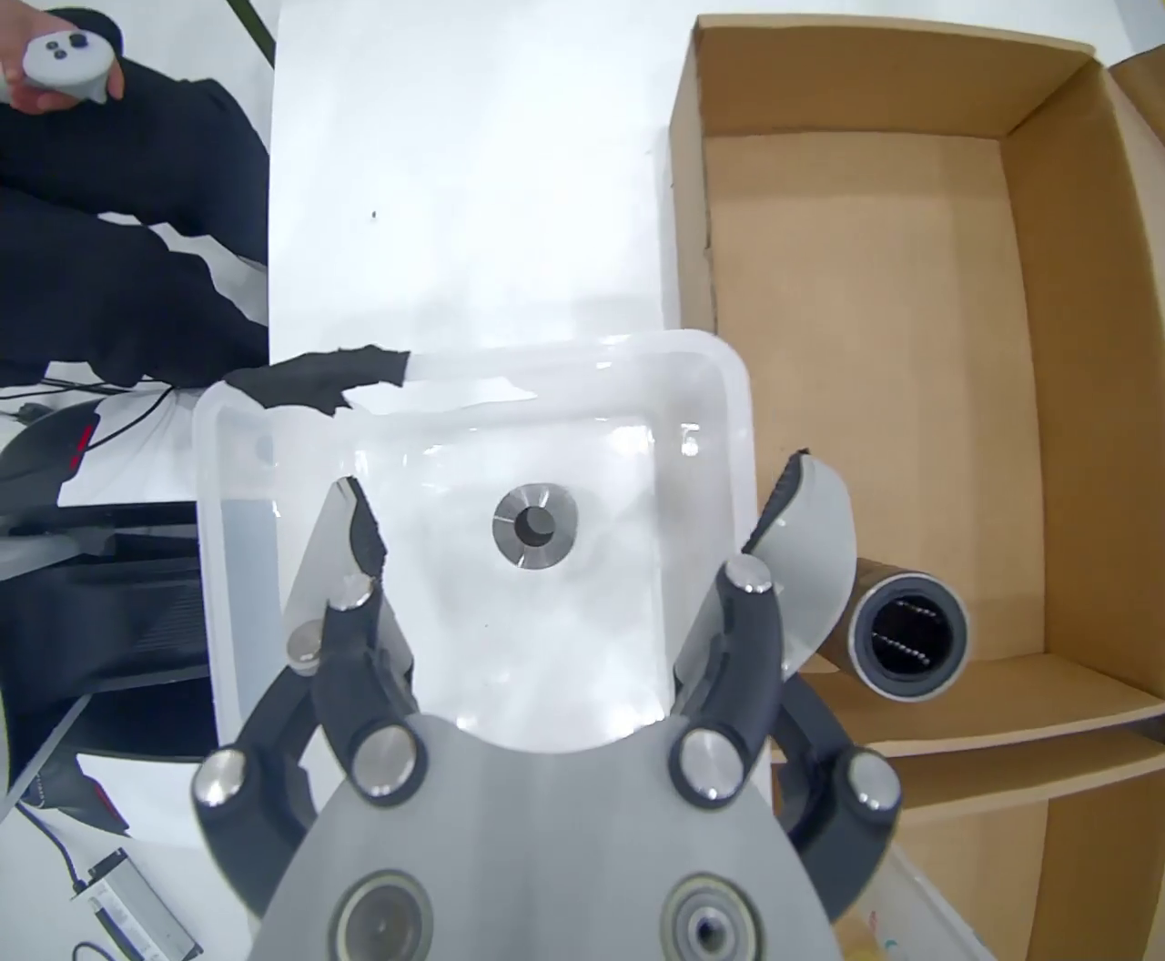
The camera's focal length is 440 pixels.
How wide is the round metal bushing at (535,519), so I know how far to open the claw?
3.8 centimetres
What's the range from the camera to the round metal bushing at (535,519)?
19.3 centimetres
